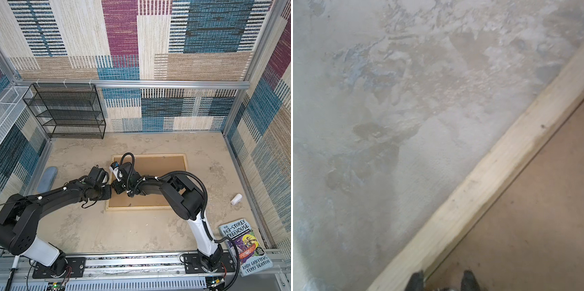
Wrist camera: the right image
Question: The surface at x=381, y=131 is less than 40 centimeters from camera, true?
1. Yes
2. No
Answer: 1

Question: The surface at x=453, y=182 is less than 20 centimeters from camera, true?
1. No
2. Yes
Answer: 2

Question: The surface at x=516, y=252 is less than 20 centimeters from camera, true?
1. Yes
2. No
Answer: 1

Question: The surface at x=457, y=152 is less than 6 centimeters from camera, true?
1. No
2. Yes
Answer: 1

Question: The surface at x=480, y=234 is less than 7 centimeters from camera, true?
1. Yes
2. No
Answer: 2

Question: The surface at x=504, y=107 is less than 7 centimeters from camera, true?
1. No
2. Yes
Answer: 1

